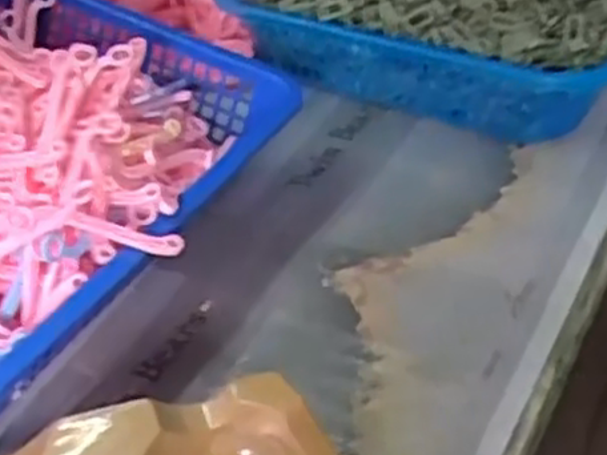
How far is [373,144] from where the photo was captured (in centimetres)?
56.9

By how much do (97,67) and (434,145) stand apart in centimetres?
21.2

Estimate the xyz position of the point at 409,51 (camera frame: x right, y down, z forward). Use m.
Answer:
(0.056, -0.096, 0.524)

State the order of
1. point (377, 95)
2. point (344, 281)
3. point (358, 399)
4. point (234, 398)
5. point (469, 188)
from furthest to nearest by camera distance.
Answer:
point (377, 95) → point (469, 188) → point (344, 281) → point (358, 399) → point (234, 398)

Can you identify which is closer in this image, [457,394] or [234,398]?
[234,398]

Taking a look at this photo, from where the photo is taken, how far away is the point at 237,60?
52.1cm

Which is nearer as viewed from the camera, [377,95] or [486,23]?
[486,23]

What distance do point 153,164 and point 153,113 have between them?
0.149ft

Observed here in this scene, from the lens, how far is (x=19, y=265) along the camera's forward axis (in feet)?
1.326

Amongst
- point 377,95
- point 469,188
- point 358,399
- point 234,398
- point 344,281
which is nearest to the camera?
point 234,398

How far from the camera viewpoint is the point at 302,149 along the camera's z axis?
1.828ft

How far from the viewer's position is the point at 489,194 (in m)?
0.528

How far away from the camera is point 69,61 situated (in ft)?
1.482

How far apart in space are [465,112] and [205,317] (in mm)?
210

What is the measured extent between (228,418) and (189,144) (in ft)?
0.590

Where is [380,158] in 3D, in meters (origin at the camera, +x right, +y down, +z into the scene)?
(0.043, -0.040, 0.555)

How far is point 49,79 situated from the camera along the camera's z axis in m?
0.446

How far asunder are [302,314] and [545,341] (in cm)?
11.0

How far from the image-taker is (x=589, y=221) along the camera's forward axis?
51.1 cm

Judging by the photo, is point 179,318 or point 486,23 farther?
point 486,23

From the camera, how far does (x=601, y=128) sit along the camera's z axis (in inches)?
22.58

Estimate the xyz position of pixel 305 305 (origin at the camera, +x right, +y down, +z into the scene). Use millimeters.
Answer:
(0, 38, 461)

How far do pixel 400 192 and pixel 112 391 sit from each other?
203mm
